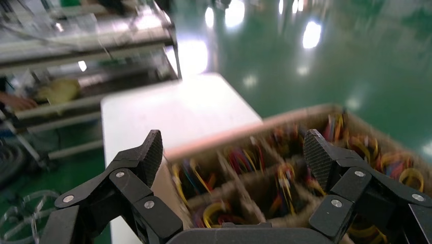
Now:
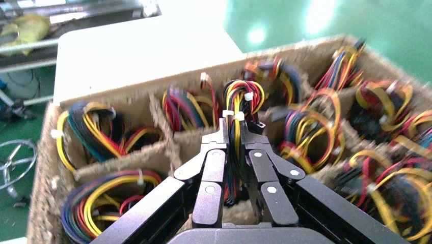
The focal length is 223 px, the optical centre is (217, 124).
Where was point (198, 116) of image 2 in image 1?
[250, 164]
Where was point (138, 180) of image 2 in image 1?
[221, 206]
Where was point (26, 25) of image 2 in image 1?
[59, 89]
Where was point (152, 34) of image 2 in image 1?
[176, 96]
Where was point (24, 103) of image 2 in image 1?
[49, 156]
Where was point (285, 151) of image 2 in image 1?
[308, 183]
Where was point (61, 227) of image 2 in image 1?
hidden
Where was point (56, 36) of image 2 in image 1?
[85, 97]
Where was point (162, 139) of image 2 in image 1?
[230, 179]
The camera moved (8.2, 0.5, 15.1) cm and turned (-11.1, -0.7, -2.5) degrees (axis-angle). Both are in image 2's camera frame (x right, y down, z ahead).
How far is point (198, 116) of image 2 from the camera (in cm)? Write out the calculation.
Match in image 1: (250, 164)
Lens distortion: small
With the camera's turn undone = (250, 164) rotated by (11.1, 0.7, 2.5) degrees = (251, 122)
Shift in x = 251 − 198 = 53 px
Pixels from centre = 251 − 217 = 34 px
Depth = (focal length × move right − pixels from centre × move ahead) / shift = (223 × 8.2 − 34 × 15.1) / 53 = (1828.6 − 513.4) / 53 = 1315.2 / 53 = 24.8 cm
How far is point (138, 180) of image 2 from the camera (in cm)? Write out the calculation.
Match in image 1: (221, 206)
Lens distortion: small
With the camera's turn undone = (221, 206) rotated by (11.1, 0.7, 2.5) degrees = (221, 160)
Shift in x = 221 − 138 = 83 px
Pixels from centre = 221 − 217 = 4 px
Depth = (focal length × move right − pixels from centre × move ahead) / shift = (223 × 8.2 − 4 × 15.1) / 83 = (1828.6 − 60.4) / 83 = 1768.2 / 83 = 21.3 cm
